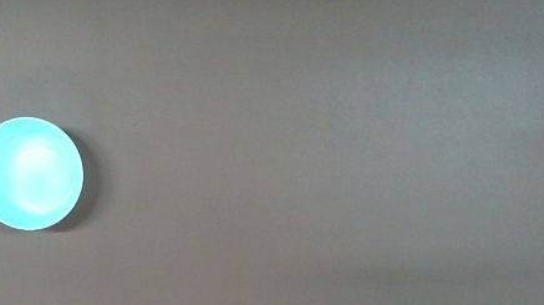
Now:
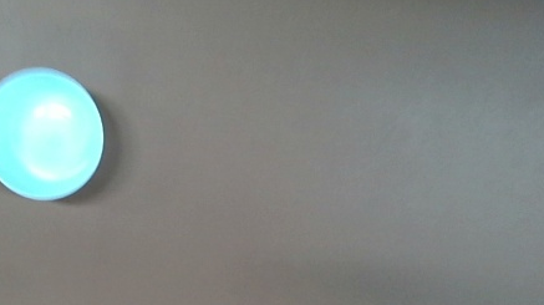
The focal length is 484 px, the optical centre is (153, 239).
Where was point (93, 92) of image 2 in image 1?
[67, 129]
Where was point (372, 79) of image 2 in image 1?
[307, 72]
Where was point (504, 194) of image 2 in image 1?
[447, 150]
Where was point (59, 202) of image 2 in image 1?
[52, 229]
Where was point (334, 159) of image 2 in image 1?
[289, 148]
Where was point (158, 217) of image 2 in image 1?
[144, 228]
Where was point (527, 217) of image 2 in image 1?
[471, 166]
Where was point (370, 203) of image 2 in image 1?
[329, 180]
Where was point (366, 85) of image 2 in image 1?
[303, 78]
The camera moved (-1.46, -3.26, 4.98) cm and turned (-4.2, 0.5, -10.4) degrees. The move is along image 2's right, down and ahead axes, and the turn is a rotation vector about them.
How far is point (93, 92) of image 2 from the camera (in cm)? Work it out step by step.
Match in image 1: (67, 129)
Lens distortion: small
Without the rotation = (67, 129) rotated by (4.2, -0.5, 10.4) degrees = (86, 76)
Shift in y = 76 - 92 = -16 px
Pixels from centre = 76 - 239 = -163 px
Depth = (focal length × move down - pixels from centre × move ahead) / shift = (484 × (-3.26) - (-163) × 4.98) / (-16) = (-1577.84 - (-811.74)) / (-16) = -766.1 / (-16) = 47.9 cm
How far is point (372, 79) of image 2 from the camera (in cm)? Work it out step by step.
Match in image 1: (307, 72)
Lens distortion: small
Without the rotation = (307, 72) rotated by (4.2, -0.5, 10.4) degrees = (338, 63)
Shift in x = 338 - 372 = -34 px
Pixels from centre = 338 - 153 = 185 px
Depth = (focal length × move right - pixels from centre × move ahead) / shift = (484 × (-1.46) - 185 × 4.98) / (-34) = (-706.64 - 921.3) / (-34) = -1627.94 / (-34) = 47.9 cm
